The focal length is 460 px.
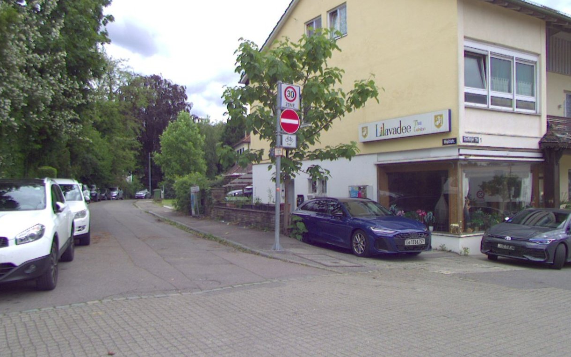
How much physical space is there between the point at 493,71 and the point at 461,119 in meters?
5.05

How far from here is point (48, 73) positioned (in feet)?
40.9

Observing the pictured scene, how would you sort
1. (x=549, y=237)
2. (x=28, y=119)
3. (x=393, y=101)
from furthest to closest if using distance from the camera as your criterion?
(x=393, y=101) → (x=28, y=119) → (x=549, y=237)

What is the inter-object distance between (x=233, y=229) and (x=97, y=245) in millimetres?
4833

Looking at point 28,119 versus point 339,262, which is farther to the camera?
point 28,119

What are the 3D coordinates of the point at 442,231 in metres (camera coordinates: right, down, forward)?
(4.49, 1.48, 13.80)

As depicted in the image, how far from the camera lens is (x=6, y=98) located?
1187 cm

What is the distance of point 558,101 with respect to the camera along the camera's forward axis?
19.1 metres

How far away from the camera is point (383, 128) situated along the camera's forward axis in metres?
15.4

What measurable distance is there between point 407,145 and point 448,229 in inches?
107

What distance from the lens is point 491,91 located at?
14.3 m

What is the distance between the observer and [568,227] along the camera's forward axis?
1205cm

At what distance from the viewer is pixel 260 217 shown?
50.4ft

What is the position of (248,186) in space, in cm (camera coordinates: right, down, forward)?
(-219, 44, 2659)

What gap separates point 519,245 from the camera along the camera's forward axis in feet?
38.6

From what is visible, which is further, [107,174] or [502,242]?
[107,174]

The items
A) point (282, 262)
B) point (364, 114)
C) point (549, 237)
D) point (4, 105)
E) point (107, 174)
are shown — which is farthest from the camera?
point (107, 174)

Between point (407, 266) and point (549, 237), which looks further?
point (549, 237)

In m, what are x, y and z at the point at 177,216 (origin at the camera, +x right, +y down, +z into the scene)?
(-5.06, 1.69, 21.20)

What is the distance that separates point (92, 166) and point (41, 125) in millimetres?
33520

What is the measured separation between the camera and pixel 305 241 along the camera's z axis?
42.6 feet

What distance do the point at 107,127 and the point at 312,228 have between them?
4696cm

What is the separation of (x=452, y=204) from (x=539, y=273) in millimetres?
3853
